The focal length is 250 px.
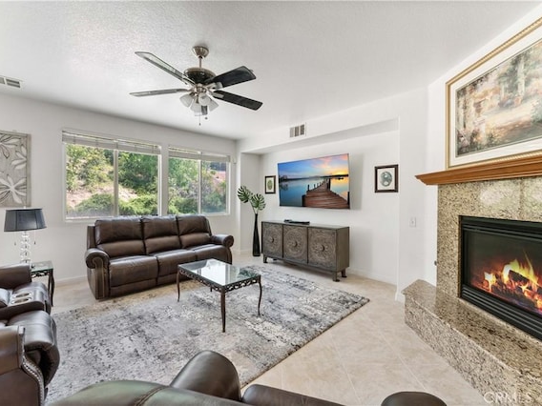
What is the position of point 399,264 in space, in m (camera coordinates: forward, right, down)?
(3.18, 1.63, 0.78)

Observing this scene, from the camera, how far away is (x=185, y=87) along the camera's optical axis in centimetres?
305

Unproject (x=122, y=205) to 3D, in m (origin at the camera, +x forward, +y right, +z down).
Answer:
(4.43, -2.62, 0.04)

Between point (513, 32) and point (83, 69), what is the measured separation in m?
3.92

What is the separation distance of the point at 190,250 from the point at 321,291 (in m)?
2.16

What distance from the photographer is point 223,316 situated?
2.42 m

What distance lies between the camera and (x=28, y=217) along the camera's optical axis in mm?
2861

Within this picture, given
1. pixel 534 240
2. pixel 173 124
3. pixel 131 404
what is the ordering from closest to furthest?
pixel 131 404 → pixel 534 240 → pixel 173 124

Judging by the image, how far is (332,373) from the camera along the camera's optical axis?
1898 millimetres

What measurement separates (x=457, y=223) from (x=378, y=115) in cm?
175

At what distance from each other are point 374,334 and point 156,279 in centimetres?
289

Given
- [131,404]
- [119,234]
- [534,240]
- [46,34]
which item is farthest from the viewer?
[119,234]

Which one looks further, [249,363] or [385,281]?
[385,281]

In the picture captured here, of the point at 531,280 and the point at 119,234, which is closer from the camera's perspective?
the point at 531,280

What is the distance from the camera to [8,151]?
337 cm

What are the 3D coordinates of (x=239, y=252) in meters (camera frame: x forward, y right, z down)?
(5.94, -0.73, 1.17)

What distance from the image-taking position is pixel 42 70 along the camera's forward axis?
2.68m

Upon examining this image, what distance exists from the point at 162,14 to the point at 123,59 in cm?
87

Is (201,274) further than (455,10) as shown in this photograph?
Yes

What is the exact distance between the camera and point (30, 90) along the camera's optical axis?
3198 mm

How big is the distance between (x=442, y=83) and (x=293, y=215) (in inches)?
133

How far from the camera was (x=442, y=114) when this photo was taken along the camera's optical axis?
2746 millimetres

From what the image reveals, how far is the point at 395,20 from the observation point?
1.89 metres
